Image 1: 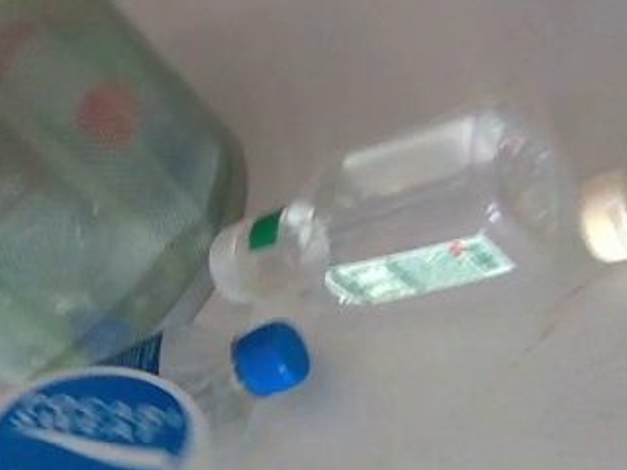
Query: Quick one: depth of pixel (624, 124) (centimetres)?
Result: ~33.8 cm.
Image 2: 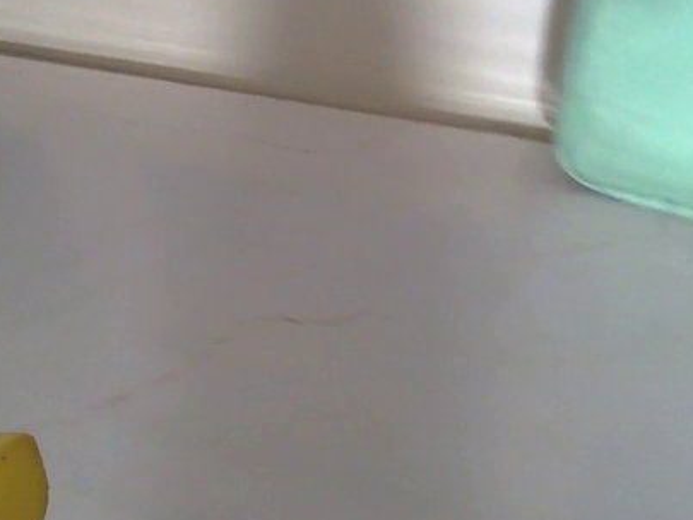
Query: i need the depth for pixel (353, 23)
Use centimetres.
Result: ~53.5 cm.
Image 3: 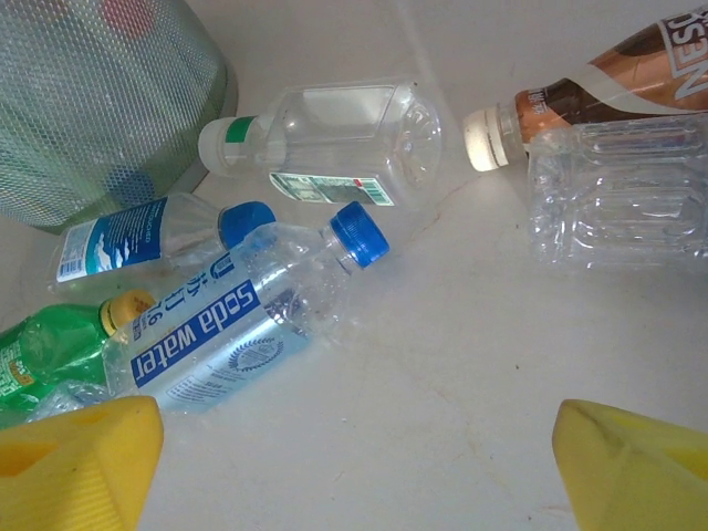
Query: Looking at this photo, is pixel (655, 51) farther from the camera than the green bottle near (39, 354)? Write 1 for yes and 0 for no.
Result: 0
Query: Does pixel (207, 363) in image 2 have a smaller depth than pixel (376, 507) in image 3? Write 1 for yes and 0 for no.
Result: 0
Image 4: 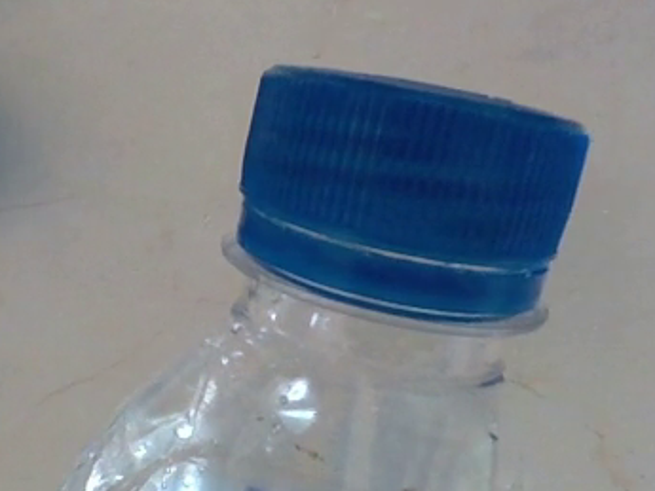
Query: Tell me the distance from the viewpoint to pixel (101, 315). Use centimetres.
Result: ~17.7 cm.
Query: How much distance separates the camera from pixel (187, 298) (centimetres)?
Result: ~17.0 cm.
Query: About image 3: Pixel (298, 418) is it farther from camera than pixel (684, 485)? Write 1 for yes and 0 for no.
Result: 1
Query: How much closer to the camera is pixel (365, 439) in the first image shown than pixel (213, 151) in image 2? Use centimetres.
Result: 18.2 cm.
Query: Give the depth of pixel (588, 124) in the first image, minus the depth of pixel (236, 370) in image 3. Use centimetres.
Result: 13.1 cm.
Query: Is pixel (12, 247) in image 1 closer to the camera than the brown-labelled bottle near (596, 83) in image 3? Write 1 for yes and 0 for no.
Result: 0
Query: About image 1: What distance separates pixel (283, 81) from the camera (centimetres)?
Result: ~49.4 cm.
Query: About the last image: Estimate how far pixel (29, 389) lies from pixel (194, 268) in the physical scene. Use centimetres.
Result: ~5.7 cm.
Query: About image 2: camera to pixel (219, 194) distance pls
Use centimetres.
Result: ~46.7 cm.
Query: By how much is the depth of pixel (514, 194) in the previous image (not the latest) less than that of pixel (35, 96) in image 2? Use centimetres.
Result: 33.6 cm.
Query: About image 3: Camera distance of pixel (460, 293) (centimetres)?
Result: ~22.7 cm.
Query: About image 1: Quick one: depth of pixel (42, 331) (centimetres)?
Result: ~38.4 cm.
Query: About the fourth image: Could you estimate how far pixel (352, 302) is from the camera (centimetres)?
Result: ~6.8 cm.
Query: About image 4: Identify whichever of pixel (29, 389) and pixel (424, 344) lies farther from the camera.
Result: Pixel (29, 389).
